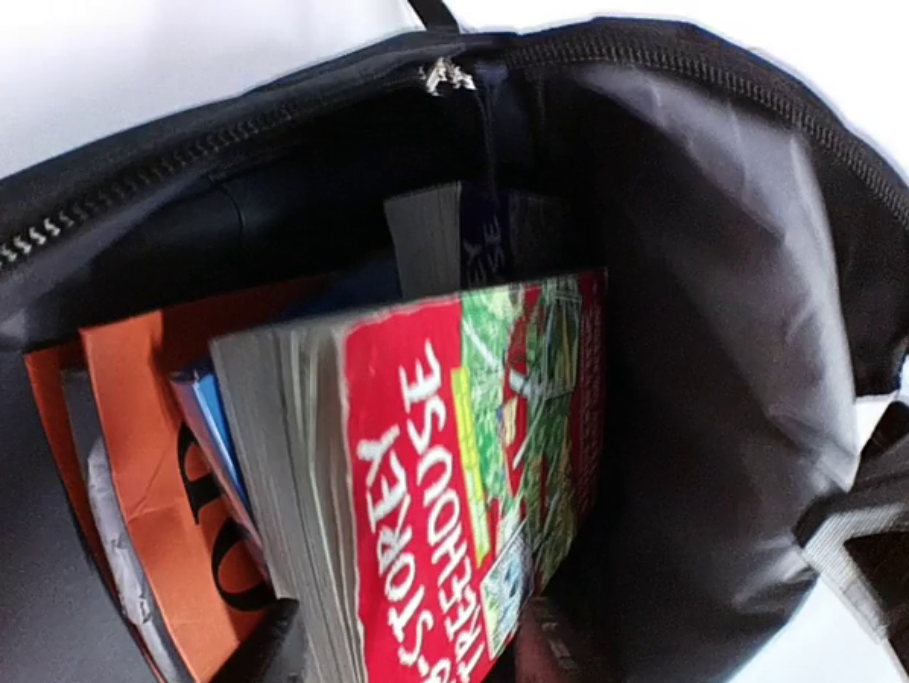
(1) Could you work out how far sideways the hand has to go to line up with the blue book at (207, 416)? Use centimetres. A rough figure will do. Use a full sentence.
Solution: Measured left/right from the fingertips, the blue book at (207, 416) sits 4 cm left.
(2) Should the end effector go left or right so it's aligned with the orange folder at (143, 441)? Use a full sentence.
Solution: Relative to my fingers, the orange folder at (143, 441) is on my left.
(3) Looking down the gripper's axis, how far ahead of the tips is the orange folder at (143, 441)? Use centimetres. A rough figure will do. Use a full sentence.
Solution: The gripper's remaining advance to be level with the orange folder at (143, 441) is 2 cm.
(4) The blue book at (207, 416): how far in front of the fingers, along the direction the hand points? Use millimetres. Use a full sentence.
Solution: Counting only the direction the gripper points, the blue book at (207, 416) is ahead of the jaw tips by 22 mm.
